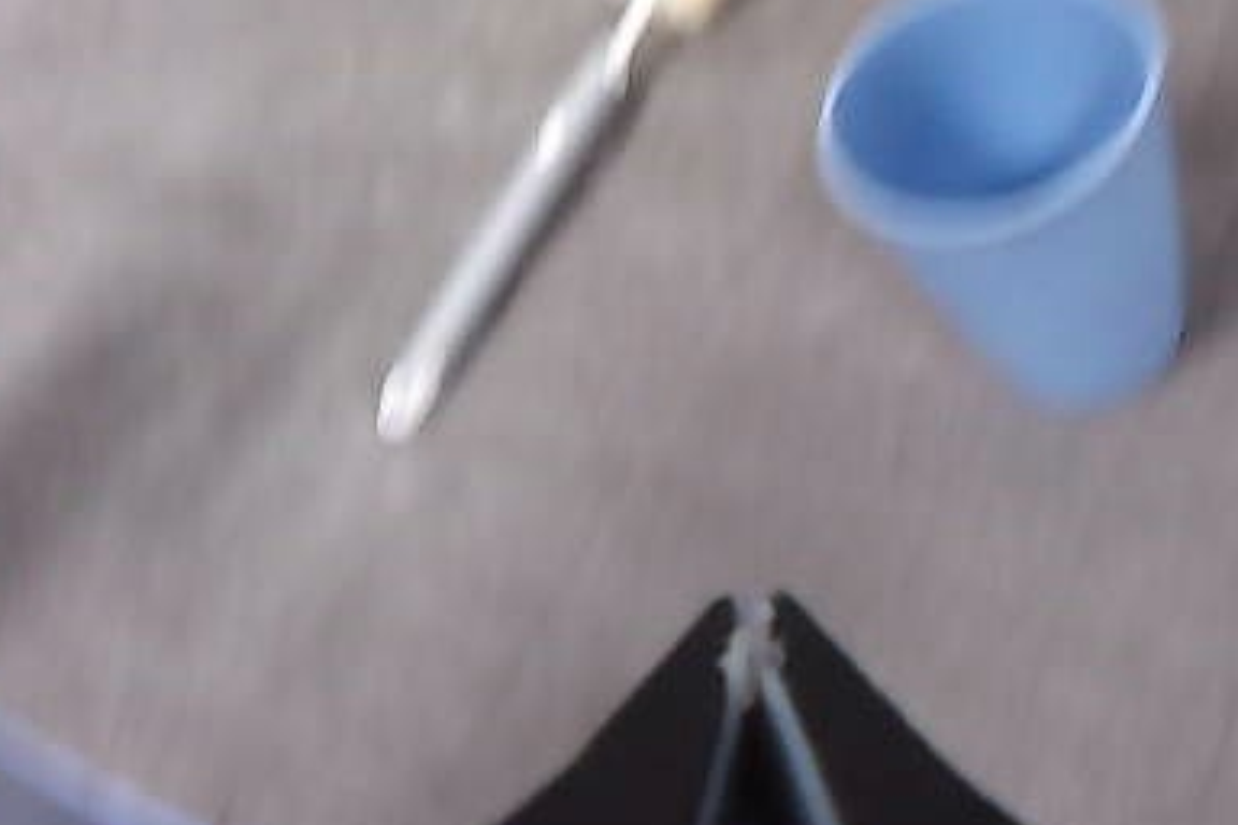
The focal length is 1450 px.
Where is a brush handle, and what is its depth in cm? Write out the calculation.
Location: (575, 124)
Edge pixels: (382, 436), (650, 3)
Span in the image = √((650 − 382)² + (436 − 3)²) = 509 px
Physical span ≈ 19.1 cm
Distance from the camera = focal length × physical span ÷ span in the image = 1450 × 19.1 ÷ 509 = 54.4 cm
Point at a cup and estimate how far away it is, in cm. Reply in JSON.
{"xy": [997, 130], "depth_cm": 39.8}
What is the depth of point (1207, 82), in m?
0.450
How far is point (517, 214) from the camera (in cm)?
53.6
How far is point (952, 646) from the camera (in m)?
0.387
